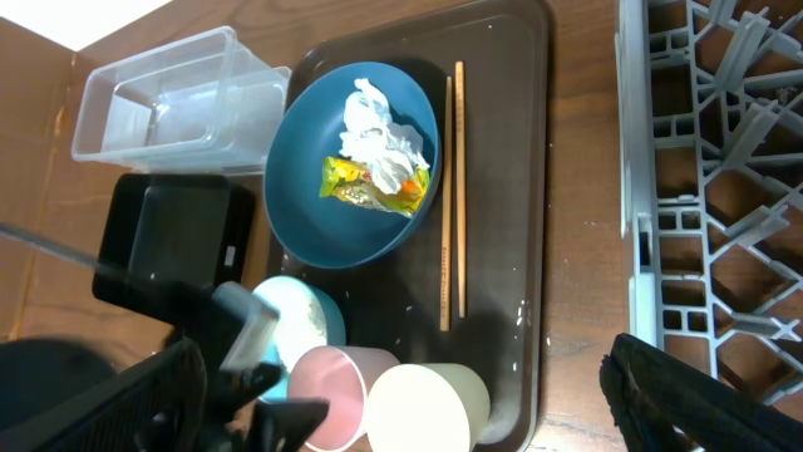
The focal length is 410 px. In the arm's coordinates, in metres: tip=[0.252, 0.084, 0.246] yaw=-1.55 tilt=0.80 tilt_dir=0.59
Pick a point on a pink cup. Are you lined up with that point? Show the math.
Pink cup: pixel (335, 374)
Spot straight below the gripper: (562, 334)
Offset right in the image ≈ -0.158 m
Offset up in the image ≈ -0.032 m
Image right, in the arm's axes = (cos(yaw), sin(yaw)) = (cos(-1.55), sin(-1.55)) = (0.021, -1.000)
Image up, in the arm's axes = (-sin(yaw), cos(yaw)) = (1.000, 0.021)
Move = offset right × image right + offset up × image up = -0.158 × (0.021, -1.000) + (-0.032) × (1.000, 0.021) = (-0.035, 0.157) m
New position = tip + move = (0.252, 0.084) + (-0.035, 0.157) = (0.217, 0.241) m
Length of the move = √((-0.035)² + 0.157²) = 0.161 m
Lined up (within 0.02 m)? 0.161 ≥ 0.02, so no
